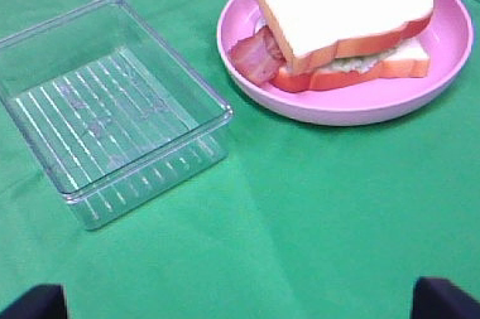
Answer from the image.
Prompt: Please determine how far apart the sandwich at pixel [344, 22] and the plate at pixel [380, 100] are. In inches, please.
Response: 2.7in

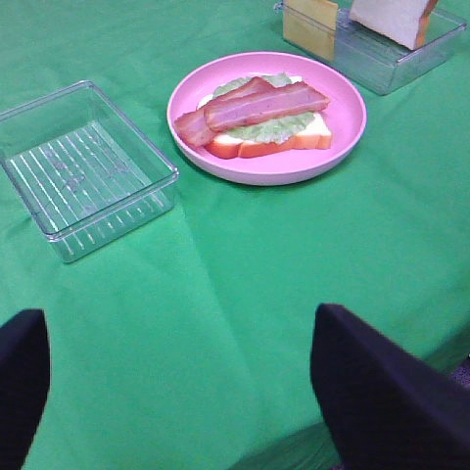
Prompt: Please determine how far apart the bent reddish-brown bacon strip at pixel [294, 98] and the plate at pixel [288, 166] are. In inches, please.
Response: 3.2in

